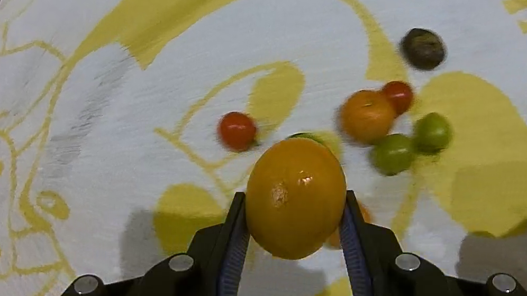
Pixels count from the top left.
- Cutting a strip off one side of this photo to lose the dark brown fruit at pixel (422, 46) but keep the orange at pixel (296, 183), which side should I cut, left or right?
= right
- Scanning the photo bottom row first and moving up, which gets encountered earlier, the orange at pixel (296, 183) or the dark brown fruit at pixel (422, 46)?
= the orange
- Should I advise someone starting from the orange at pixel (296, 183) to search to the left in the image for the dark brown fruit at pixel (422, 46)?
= no
